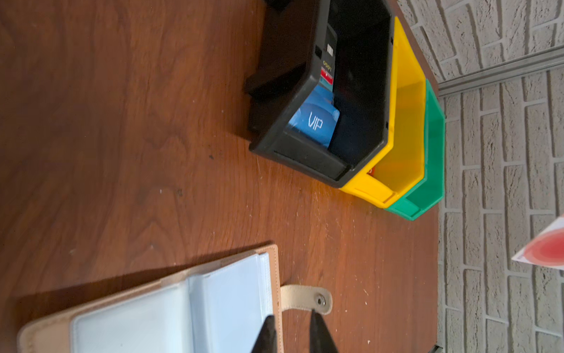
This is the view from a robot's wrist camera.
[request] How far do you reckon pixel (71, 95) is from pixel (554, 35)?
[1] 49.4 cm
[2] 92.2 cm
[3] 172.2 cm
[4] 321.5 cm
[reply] [2] 92.2 cm
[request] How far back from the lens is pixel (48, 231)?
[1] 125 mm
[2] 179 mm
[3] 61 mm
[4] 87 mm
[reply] [1] 125 mm
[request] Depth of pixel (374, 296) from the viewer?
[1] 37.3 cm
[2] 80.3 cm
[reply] [1] 37.3 cm
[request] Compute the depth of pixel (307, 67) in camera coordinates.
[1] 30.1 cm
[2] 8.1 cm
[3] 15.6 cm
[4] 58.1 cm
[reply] [3] 15.6 cm
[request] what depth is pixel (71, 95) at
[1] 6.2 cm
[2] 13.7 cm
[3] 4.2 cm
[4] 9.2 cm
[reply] [2] 13.7 cm
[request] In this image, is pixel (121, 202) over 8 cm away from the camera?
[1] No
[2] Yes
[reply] [2] Yes
